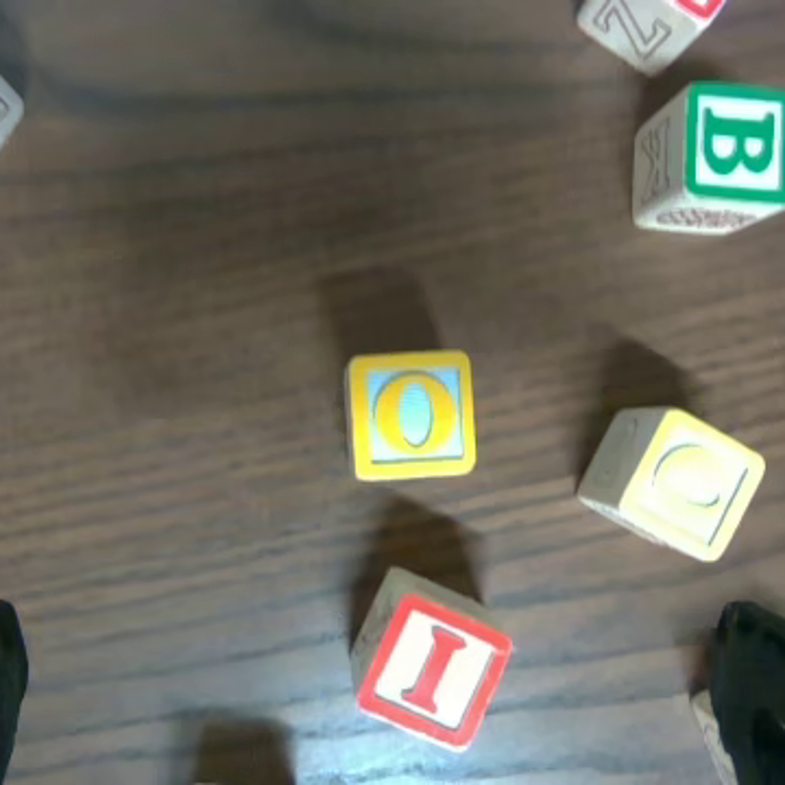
Query: Suppose a detector swapped the horizontal pixel positions of the yellow-faced cube at (411, 424) and the green-faced cube at (720, 138), with x growing rightward. Would the x-value it gives the yellow-faced cube at (411, 424) be too small or too large?
Result: too large
Query: Suppose someone mistakenly exchanged the positions of the yellow-faced cube at (411, 424) and the green-faced cube at (720, 138). Would the green-faced cube at (720, 138) end up on the right or left of the yellow-faced cube at (411, 424) from this camera's view?
Result: left
